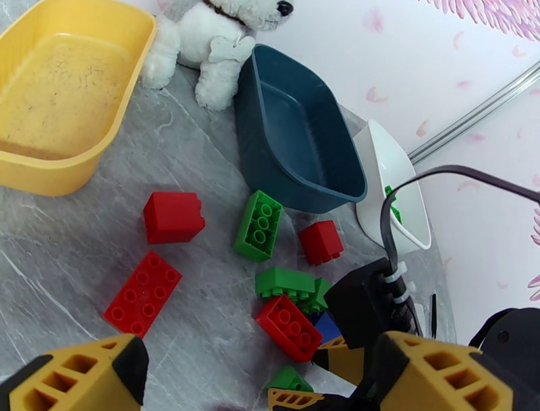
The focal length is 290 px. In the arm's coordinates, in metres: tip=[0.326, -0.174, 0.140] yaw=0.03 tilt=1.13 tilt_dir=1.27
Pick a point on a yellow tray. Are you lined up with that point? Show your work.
Yellow tray: at (73, 55)
Where the gripper would land, going straight down: (160, 352)
Offset right in the picture ≈ -0.180 m
Offset up in the picture ≈ 0.271 m
Picture right, in the arm's axes = (cos(yaw), sin(yaw)) = (cos(0.03), sin(0.03)) = (1.000, 0.030)
Picture up, in the arm's axes = (-sin(yaw), cos(yaw)) = (-0.030, 1.000)
Move = offset right · picture right + offset up · picture up = -0.180 · (1.000, 0.030) + 0.271 · (-0.030, 1.000) = (-0.188, 0.266) m
Goal = tip + move = (0.326, -0.174) + (-0.188, 0.266) = (0.138, 0.092) m
Distance to move = √((-0.188)² + 0.266²) = 0.326 m
Lined up (within 0.02 m)? 0.326 ≥ 0.02, so no
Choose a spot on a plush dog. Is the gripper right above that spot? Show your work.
Plush dog: at (208, 34)
Where the gripper would land, going straight down: (160, 352)
Offset right in the picture ≈ -0.039 m, after correcting for the viewing angle (in raw pixels, the point is right of the landing spot)
Offset up in the picture ≈ 0.277 m
Picture right, in the arm's axes = (cos(yaw), sin(yaw)) = (cos(0.03), sin(0.03)) = (1.000, 0.030)
Picture up, in the arm's axes = (-sin(yaw), cos(yaw)) = (-0.030, 1.000)
Move = offset right · picture right + offset up · picture up = -0.039 · (1.000, 0.030) + 0.277 · (-0.030, 1.000) = (-0.047, 0.276) m
Goal = tip + move = (0.326, -0.174) + (-0.047, 0.276) = (0.279, 0.102) m
Distance to move = √((-0.047)² + 0.276²) = 0.280 m
Lined up (within 0.02 m)? 0.280 ≥ 0.02, so no
